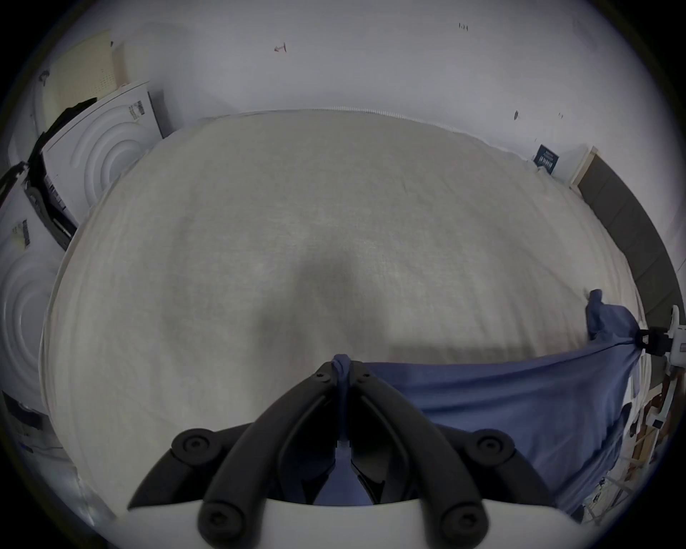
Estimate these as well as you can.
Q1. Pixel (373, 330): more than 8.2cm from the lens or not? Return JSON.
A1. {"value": true}

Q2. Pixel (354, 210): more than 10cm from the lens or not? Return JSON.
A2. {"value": true}

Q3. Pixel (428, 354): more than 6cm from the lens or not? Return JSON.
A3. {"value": true}

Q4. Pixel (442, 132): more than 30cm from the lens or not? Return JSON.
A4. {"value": true}

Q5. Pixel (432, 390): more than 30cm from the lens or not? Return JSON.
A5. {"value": false}

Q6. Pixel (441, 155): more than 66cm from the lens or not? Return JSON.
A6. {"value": false}

